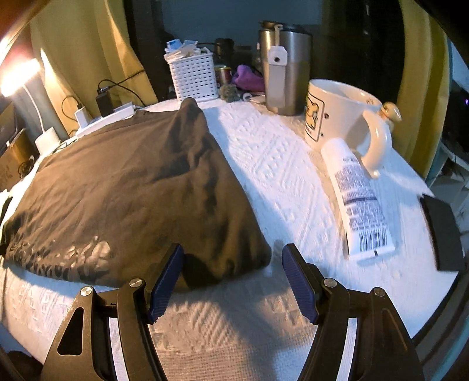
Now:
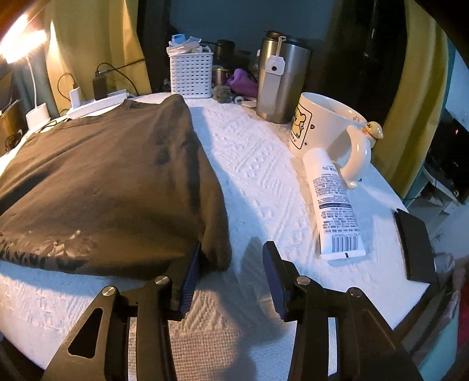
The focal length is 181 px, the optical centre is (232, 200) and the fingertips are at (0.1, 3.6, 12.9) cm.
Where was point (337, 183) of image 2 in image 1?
[360, 175]
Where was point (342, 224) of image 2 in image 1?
[369, 219]
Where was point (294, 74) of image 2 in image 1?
[298, 62]
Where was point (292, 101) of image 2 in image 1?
[301, 91]
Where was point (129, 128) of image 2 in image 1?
[145, 136]
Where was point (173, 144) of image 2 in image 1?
[191, 149]
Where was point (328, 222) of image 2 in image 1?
[354, 219]
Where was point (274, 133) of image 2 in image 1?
[288, 127]
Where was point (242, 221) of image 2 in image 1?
[264, 226]
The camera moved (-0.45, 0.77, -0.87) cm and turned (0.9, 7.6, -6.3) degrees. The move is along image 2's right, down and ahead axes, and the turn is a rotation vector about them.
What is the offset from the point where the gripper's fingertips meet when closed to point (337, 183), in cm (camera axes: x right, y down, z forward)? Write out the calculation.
Match in image 1: (360, 175)
Lens distortion: too large to triangulate
Depth by eye ≈ 15.3 cm
Right of the camera ≈ 10.1 cm
Down from the camera ≈ -1.7 cm
From the fingertips = (right, down, depth) - fingertips = (10.1, -1.7, 15.3) - (0.1, 3.6, 12.9) = (10.0, -5.3, 2.4) cm
Would closing now pinch that exact spot? no
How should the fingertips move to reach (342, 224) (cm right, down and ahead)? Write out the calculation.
Match in image 1: (369, 219)
Lens distortion: too large to triangulate
Depth by eye ≈ 13.5 cm
Right of the camera ≈ 9.5 cm
Down from the camera ≈ 2.0 cm
From the fingertips = (right, down, depth) - fingertips = (9.5, 2.0, 13.5) - (0.1, 3.6, 12.9) = (9.4, -1.6, 0.6) cm
Would closing now pinch that exact spot? no
